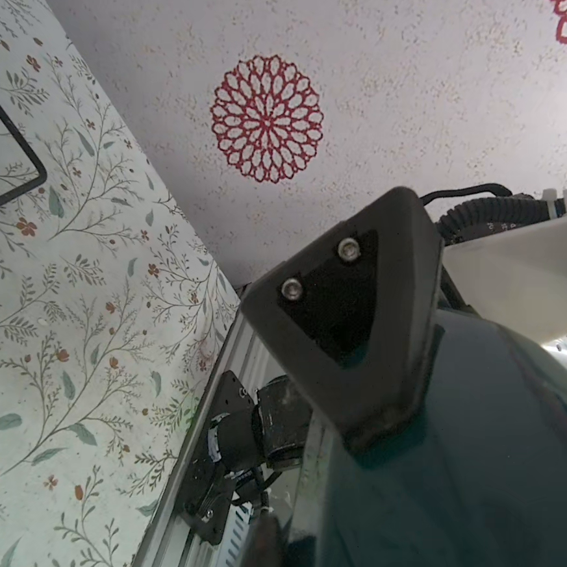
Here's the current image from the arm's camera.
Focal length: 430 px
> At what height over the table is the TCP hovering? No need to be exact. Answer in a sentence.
The tool tip's height over the table is 0.28 m.
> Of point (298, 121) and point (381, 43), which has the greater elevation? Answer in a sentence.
Of point (298, 121) and point (381, 43), point (381, 43) is higher.
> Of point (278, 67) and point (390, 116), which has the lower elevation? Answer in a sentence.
Of point (278, 67) and point (390, 116), point (278, 67) is lower.
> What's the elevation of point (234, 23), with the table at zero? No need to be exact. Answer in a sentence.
Relative to the table, the height of point (234, 23) is 0.19 m.
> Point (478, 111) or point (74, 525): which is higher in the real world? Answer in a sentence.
The one that's higher is point (478, 111).
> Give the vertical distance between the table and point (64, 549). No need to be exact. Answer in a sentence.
Point (64, 549) is 0.00 m above the table.
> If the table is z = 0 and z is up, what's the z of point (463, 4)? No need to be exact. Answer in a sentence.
Relative to the table, the height of point (463, 4) is 0.46 m.
